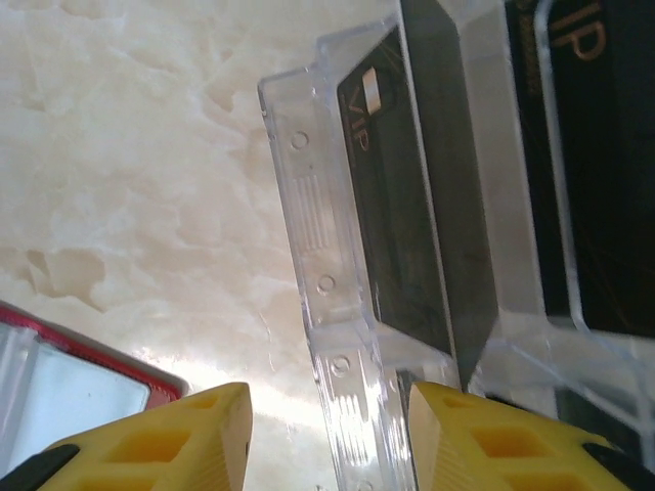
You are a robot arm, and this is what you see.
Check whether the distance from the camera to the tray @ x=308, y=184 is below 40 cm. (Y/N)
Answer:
Y
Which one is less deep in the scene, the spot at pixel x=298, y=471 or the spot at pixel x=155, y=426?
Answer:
The spot at pixel x=155, y=426
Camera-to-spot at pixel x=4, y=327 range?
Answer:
19.2 cm
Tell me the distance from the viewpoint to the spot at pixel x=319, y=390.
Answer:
18.2 cm
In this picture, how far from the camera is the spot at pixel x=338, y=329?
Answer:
17.8 cm
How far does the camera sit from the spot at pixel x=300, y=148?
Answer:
16.9 cm
